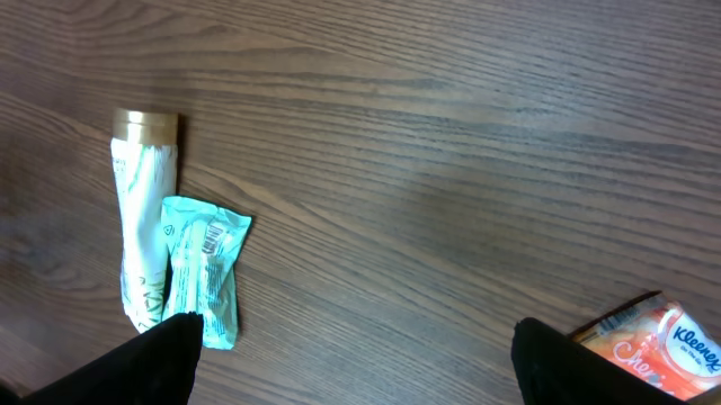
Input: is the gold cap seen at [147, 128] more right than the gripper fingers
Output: No.
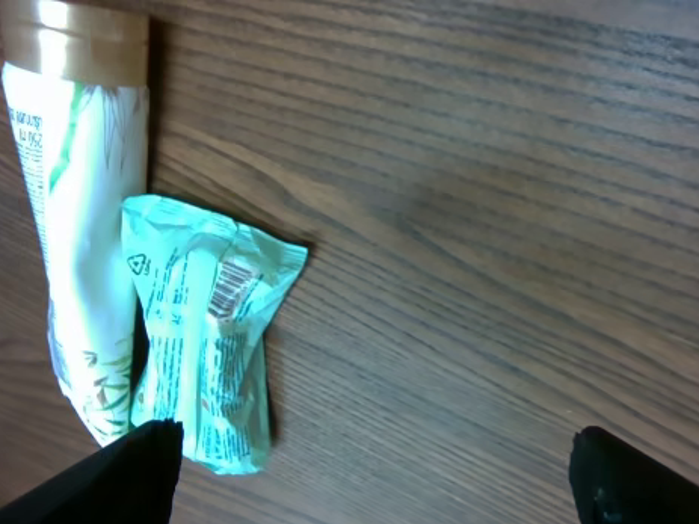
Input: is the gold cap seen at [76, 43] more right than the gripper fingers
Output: No.
